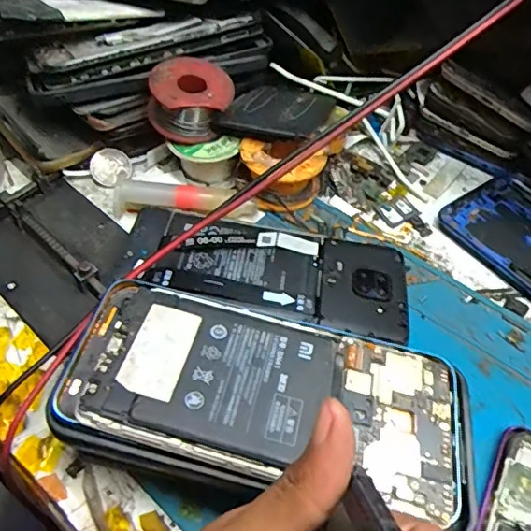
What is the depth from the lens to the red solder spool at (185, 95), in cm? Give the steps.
Edge pixels: (149, 99), (233, 99)
Real span across the line of sight ≈ 5.5 cm
Span in the image = 233 - 149 = 84 px
Focal length ≈ 520 px
Distance from the camera = focal length × real span / span in the image = 520 × 5.5 / 84 = 34.0 cm
